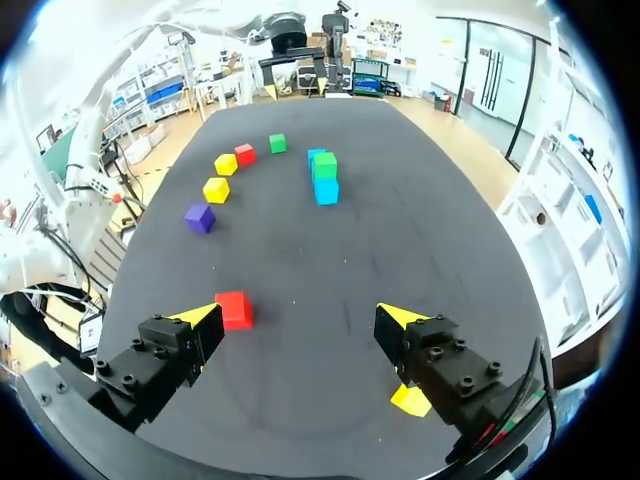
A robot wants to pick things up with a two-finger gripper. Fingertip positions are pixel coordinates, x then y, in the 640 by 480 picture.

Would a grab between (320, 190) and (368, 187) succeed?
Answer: No

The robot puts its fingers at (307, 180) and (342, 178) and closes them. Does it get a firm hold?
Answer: Yes

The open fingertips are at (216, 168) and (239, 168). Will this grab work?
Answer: Yes

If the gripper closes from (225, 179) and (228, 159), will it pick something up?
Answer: Yes

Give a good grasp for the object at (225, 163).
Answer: [[213, 170], [240, 169]]

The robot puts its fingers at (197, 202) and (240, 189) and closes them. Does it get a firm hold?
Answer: Yes

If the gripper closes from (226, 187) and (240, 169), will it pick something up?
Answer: No

